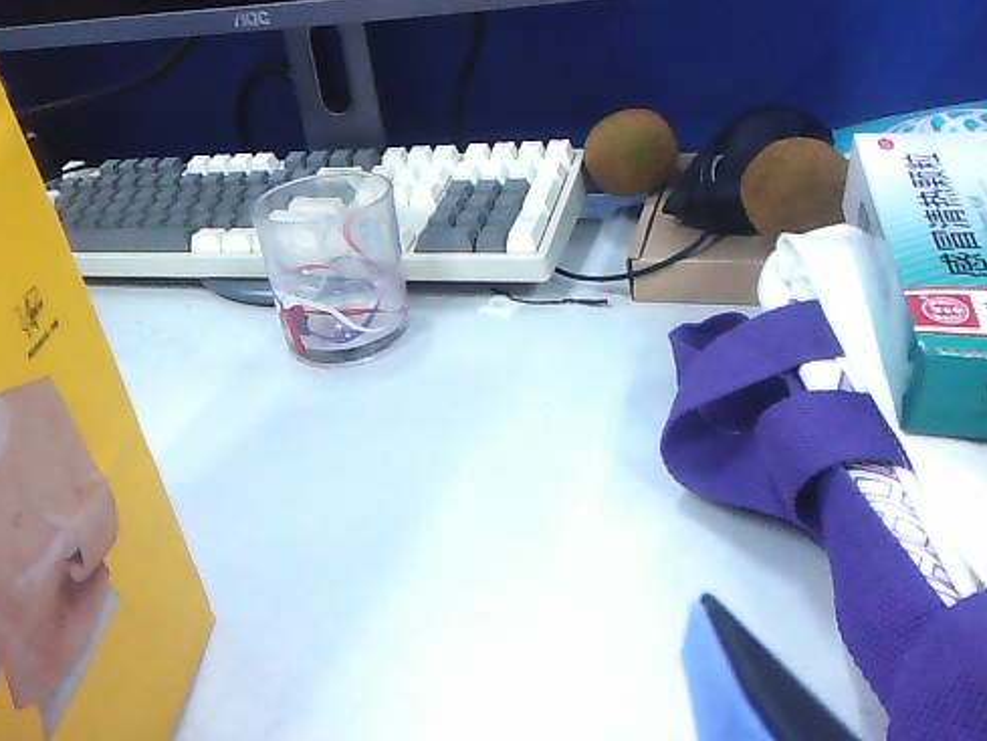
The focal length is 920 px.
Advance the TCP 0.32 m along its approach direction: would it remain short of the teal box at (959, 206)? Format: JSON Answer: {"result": false}
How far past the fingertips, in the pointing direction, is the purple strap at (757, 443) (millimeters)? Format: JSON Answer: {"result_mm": 192}
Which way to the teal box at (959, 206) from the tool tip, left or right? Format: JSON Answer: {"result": "right"}
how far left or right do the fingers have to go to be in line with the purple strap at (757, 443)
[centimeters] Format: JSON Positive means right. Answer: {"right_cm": 12.8}
